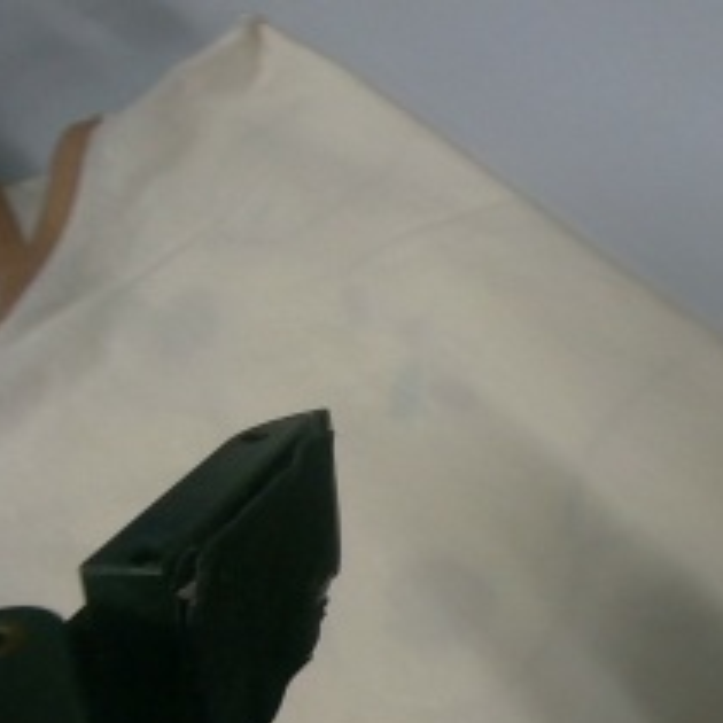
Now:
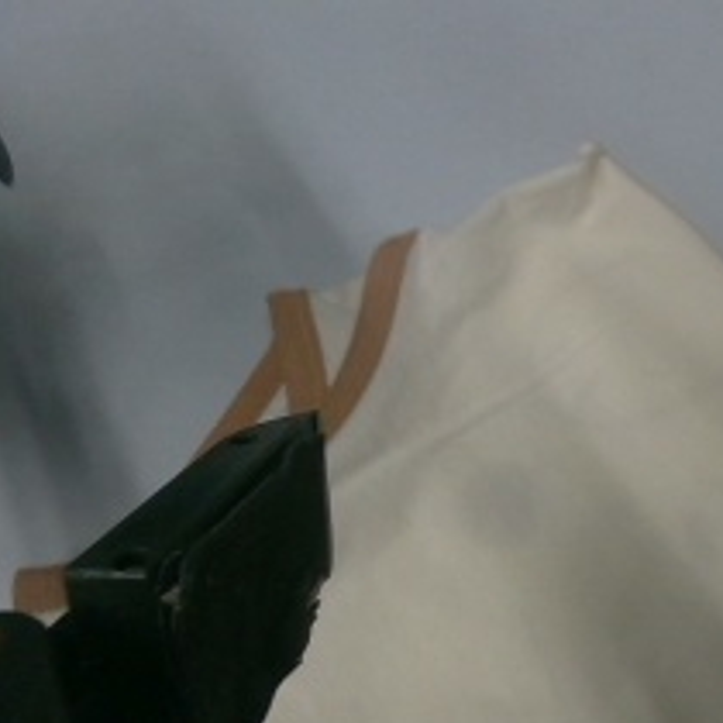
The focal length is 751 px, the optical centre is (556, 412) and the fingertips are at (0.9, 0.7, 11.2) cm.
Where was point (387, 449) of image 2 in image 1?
[79, 295]
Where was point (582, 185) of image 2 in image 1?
[249, 52]
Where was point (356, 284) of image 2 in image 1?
[43, 166]
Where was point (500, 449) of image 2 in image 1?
[187, 278]
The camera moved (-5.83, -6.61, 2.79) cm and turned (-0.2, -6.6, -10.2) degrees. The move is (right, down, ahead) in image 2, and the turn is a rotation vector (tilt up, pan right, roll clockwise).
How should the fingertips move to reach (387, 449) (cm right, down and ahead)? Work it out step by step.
Match in image 1: (79, 295)
Lens distortion: small
Without the rotation = (79, 295) rotated by (0.2, 6.6, 10.2) degrees = (218, 229)
Shift in y = 229 - 449 = -220 px
Pixels from centre = 229 - 412 = -183 px
Depth = (focal length * move down - pixels from centre * move ahead) / shift = (751 * (-6.61) - (-183) * 2.79) / (-220) = (-4964.11 - (-510.57)) / (-220) = -4453.54 / (-220) = 20.2 cm
Right of the camera = (x - centre x) * depth / focal length = (387 - 556) * 20.2 / 751 = -4.5 cm
Down from the camera = (y - centre y) * depth / focal length = (449 - 412) * 20.2 / 751 = 1.0 cm
From the fingertips = (right, down, depth) - fingertips = (-4.5, 1.0, 20.2) - (0.9, 0.7, 11.2) = (-5.4, 0.3, 9.0) cm
Between the fingers? no
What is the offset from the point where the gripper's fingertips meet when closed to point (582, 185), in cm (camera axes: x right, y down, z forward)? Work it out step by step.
Match in image 1: (249, 52)
Lens distortion: small
Without the rotation = (249, 52) rotated by (0.2, 6.6, 10.2) degrees = (410, 22)
Shift in x = 410 - 582 = -172 px
Pixels from centre = 410 - 556 = -146 px
Depth = (focal length * move right - pixels from centre * move ahead) / shift = (751 * (-5.83) - (-146) * 2.79) / (-172) = (-4378.33 - (-407.34)) / (-172) = -3970.99 / (-172) = 23.1 cm
Right of the camera = (x - centre x) * depth / focal length = (582 - 556) * 23.1 / 751 = 0.8 cm
Down from the camera = (y - centre y) * depth / focal length = (185 - 412) * 23.1 / 751 = -7.0 cm
From the fingertips = (right, down, depth) - fingertips = (0.8, -7.0, 23.1) - (0.9, 0.7, 11.2) = (-0.1, -7.7, 11.9) cm
Between the fingers? no
